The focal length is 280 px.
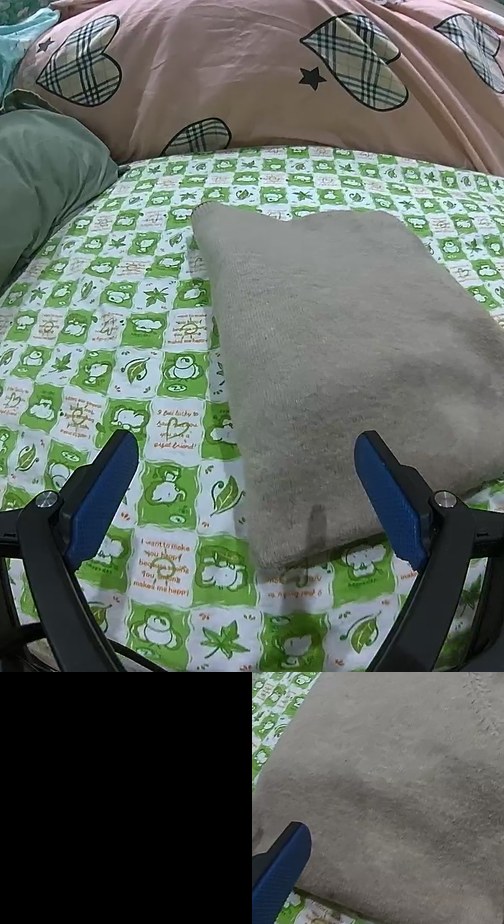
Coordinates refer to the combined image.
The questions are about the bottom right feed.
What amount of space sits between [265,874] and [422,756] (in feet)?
0.419

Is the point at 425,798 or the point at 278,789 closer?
the point at 425,798

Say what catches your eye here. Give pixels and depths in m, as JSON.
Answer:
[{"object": "cloth", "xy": [417, 763], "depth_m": 0.182}]

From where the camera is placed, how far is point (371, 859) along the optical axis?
17.6 cm

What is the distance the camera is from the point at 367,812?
18.4 centimetres

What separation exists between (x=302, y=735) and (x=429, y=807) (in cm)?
11.9

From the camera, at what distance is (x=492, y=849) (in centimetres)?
15.7

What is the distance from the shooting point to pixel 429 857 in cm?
17.0

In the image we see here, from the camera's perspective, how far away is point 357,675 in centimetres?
24.3

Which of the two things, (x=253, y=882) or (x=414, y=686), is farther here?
(x=414, y=686)

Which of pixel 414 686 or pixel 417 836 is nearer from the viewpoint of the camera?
pixel 417 836

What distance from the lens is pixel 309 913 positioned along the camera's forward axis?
209 mm

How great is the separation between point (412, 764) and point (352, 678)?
115mm

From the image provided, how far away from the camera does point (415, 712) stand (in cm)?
20.1

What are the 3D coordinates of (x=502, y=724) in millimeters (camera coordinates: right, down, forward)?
(82, -47, 170)

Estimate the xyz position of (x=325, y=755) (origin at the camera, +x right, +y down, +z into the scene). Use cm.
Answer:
(-3.8, -3.0, 20.4)

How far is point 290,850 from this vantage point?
0.347ft

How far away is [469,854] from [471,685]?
126mm
